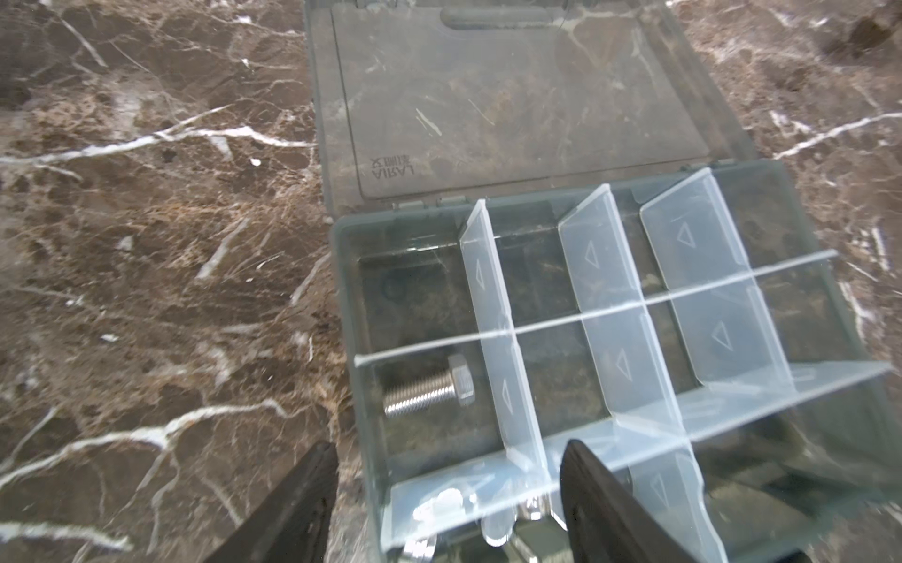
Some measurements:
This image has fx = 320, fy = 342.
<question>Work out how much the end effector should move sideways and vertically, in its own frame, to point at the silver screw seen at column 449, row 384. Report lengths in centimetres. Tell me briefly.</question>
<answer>The gripper should go 0.1 centimetres right and 3.7 centimetres down.</answer>
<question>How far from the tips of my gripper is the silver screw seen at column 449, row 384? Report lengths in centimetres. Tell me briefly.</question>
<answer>It measures 7.8 centimetres.</answer>
